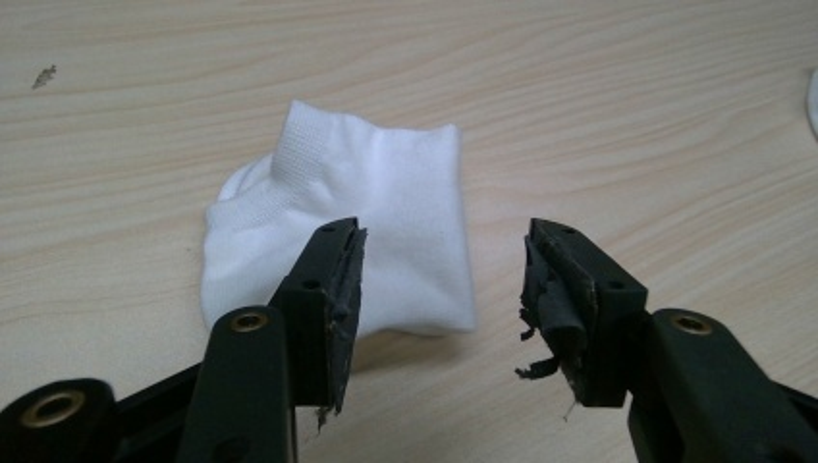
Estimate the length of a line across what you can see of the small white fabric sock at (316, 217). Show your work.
Physical span ≈ 8.9 cm
Endpoints: (208, 211), (464, 227)
Span in pixels = √((464 - 208)² + (227 - 211)²) = 256 px
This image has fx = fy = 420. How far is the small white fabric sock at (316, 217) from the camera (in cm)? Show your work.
Depth = focal length · physical span / span in pixels = 420 · 8.9 / 256 = 14.6 cm
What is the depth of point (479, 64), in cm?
22.9
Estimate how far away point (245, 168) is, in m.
0.167
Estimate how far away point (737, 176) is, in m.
0.209
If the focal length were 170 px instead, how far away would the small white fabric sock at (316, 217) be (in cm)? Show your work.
Depth = focal length · physical span / span in pixels = 170 · 8.9 / 256 = 5.9 cm
